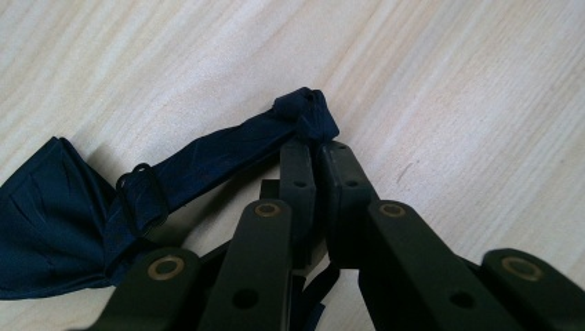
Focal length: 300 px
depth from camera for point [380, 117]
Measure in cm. 11.6 cm.
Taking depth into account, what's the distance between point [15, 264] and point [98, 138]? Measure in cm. 5.3 cm.
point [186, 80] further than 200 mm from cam No.
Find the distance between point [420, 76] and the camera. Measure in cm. 11.7 cm.
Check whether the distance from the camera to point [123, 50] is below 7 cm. No.
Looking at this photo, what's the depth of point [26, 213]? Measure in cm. 10.6 cm.
